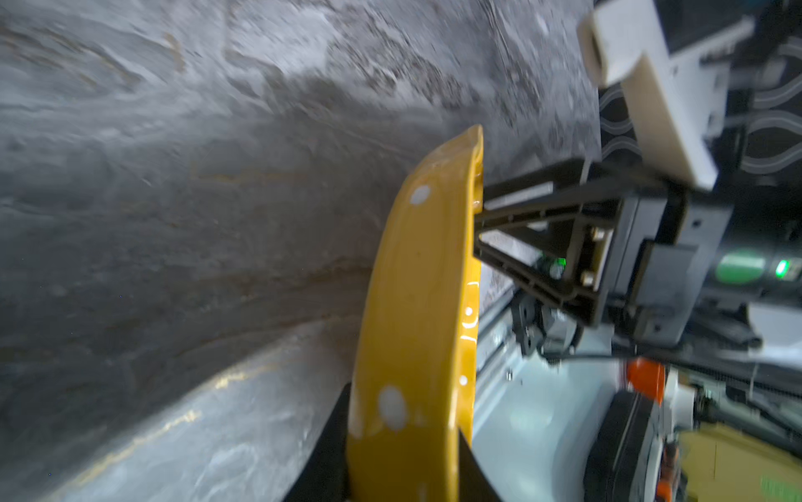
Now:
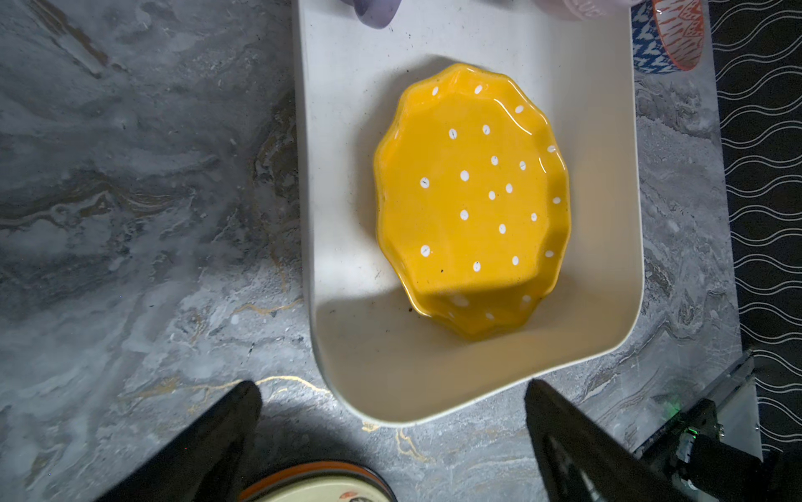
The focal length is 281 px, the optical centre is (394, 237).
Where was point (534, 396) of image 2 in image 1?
on the gripper
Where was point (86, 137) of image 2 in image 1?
out of view
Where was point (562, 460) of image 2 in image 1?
on the gripper
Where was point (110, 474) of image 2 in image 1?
out of view
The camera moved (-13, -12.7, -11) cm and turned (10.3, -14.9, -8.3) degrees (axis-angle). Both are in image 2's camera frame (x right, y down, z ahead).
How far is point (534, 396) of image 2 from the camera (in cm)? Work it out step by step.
In image 1: it moves with the camera, so can't triangulate
Depth ≈ 9.1 cm
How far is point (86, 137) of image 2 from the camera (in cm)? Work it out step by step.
In image 1: out of view, so can't triangulate
Depth ≈ 14.3 cm
